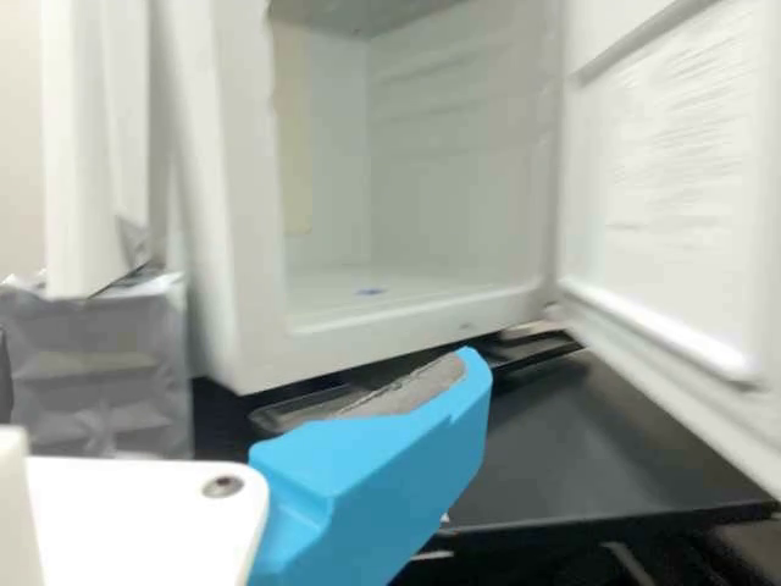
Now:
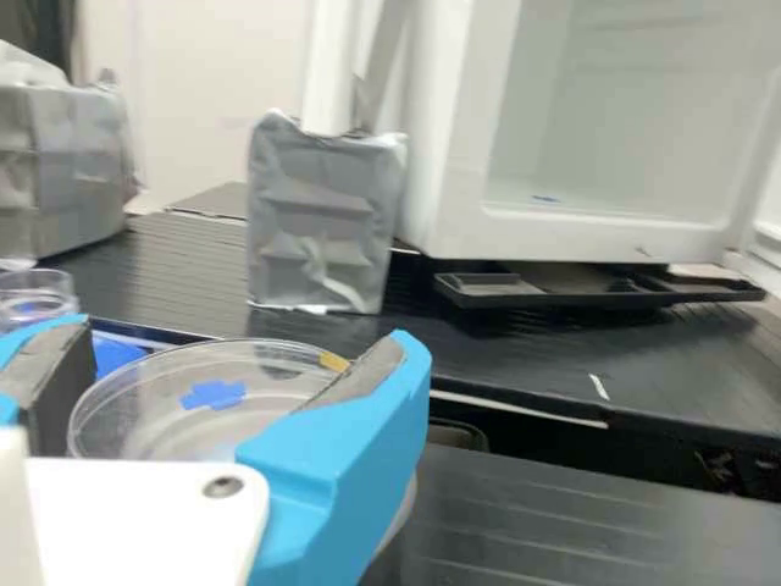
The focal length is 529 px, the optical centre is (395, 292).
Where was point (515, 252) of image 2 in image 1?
[338, 362]
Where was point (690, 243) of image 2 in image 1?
[511, 307]
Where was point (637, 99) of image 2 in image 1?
[439, 180]
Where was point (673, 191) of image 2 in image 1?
[488, 258]
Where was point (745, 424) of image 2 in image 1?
[576, 505]
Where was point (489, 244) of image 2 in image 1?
[307, 362]
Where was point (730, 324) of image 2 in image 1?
[562, 378]
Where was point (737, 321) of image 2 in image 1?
[572, 371]
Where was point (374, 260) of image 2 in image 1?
[173, 416]
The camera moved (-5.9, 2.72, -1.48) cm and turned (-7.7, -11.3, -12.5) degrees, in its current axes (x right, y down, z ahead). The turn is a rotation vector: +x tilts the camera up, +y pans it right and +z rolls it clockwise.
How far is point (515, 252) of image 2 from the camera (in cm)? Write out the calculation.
In image 1: (338, 362)
Lens distortion: small
Without the rotation = (338, 362) rotated by (7.7, 11.3, 12.5) degrees = (436, 288)
Parallax in x = 436 − 515 = -79 px
Pixels from centre = 436 − 395 = 41 px
Depth = (focal length × move right − pixels from centre × move ahead) / parallax = (529 × (-5.9) − 41 × (-1.48)) / (-79) = (-3121.1 − (-60.68)) / (-79) = -3060.42 / (-79) = 38.7 cm
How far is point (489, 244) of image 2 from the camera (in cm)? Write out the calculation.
In image 1: (307, 362)
Lens distortion: small
Without the rotation = (307, 362) rotated by (7.7, 11.3, 12.5) degrees = (407, 281)
Parallax in x = 407 − 489 = -82 px
Pixels from centre = 407 − 395 = 12 px
Depth = (focal length × move right − pixels from centre × move ahead) / parallax = (529 × (-5.9) − 12 × (-1.48)) / (-82) = (-3121.1 − (-17.76)) / (-82) = -3103.34 / (-82) = 37.8 cm
